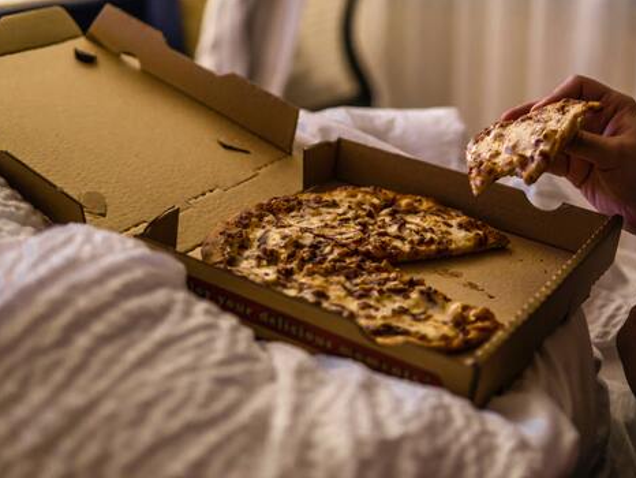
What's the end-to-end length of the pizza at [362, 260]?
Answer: 0.27 metres
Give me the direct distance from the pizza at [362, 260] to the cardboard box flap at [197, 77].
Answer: 0.35 metres
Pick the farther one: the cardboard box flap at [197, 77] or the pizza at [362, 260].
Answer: The cardboard box flap
